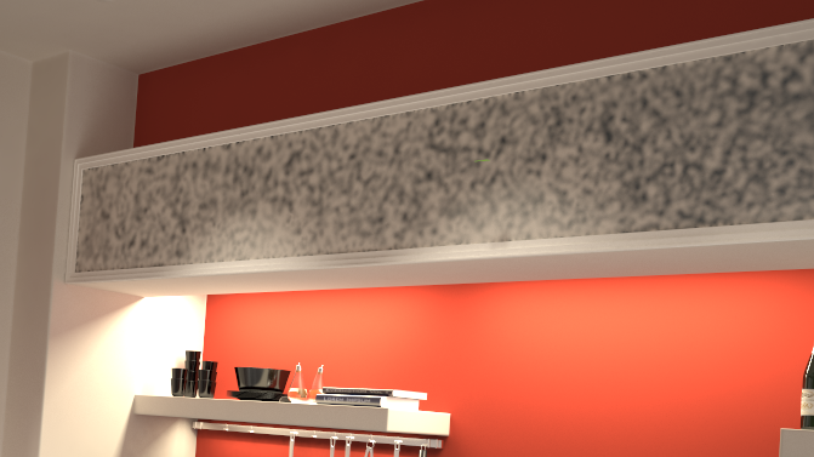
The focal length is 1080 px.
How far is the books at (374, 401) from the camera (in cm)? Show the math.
Endpoints: (315, 397), (419, 405)
Physical span ≈ 38.0 cm
Apparent span = √((419 − 315)² + (405 − 397)²) = 104 px
Depth = focal length × physical span / apparent span = 1080 × 38.0 / 104 = 394.6 cm
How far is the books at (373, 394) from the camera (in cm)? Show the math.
Endpoints: (318, 392), (426, 394)
Physical span ≈ 39.8 cm
Apparent span = √((426 − 318)² + (394 − 392)²) = 108 px
Depth = focal length × physical span / apparent span = 1080 × 39.8 / 108 = 398.0 cm
